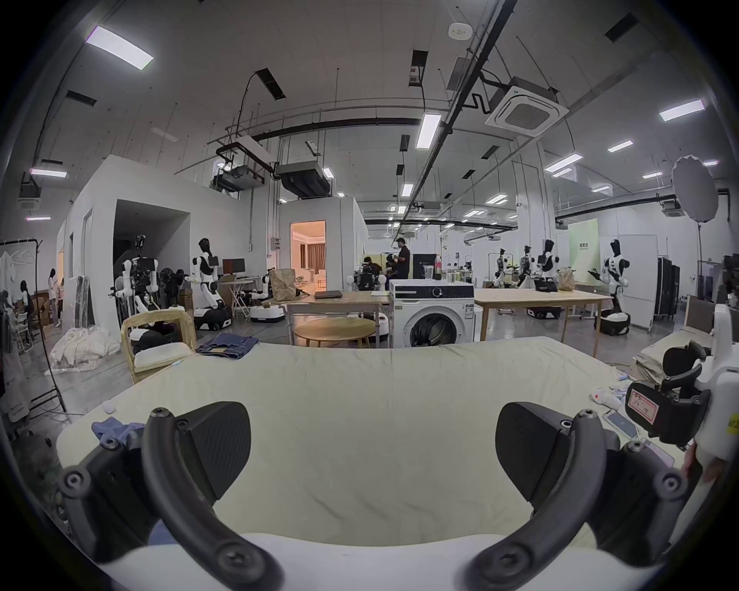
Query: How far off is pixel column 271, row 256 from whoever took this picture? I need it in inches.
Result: I'd estimate 232.2 in.
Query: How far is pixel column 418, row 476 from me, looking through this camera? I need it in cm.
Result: I'd estimate 32.9 cm.
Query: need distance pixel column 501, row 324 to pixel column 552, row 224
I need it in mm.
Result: Looks like 4460 mm.
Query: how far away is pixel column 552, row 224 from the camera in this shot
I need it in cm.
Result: About 495.5 cm from the camera.
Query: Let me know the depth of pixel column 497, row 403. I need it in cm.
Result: I'd estimate 53.9 cm.
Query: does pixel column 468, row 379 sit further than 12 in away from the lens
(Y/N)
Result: Y
